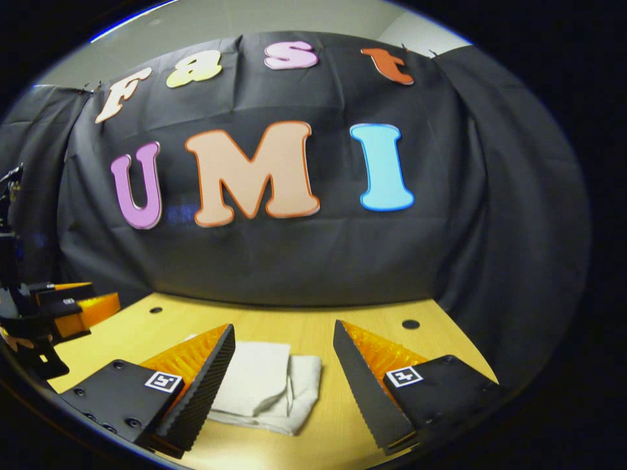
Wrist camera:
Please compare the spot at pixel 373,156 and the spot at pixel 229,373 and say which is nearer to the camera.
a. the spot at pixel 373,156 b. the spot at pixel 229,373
b
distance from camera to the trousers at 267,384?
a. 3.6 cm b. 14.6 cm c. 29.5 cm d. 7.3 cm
c
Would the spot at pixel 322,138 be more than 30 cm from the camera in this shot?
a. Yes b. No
a
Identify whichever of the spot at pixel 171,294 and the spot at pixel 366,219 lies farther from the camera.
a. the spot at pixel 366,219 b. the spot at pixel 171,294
b
